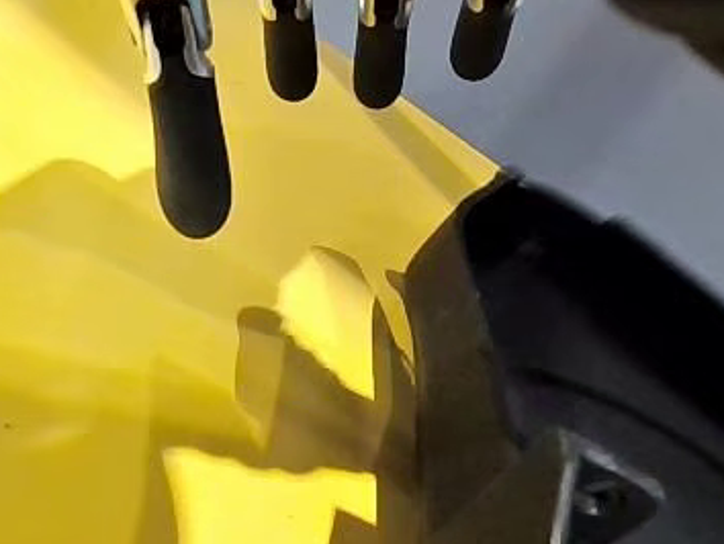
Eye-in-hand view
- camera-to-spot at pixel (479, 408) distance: 8.9 cm.
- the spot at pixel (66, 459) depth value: 9.4 cm.
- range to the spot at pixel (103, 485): 9.4 cm.
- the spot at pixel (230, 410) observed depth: 11.7 cm.
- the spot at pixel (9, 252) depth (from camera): 11.7 cm.
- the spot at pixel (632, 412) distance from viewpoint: 12.4 cm.
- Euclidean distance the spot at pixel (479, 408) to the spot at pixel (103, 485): 5.6 cm.
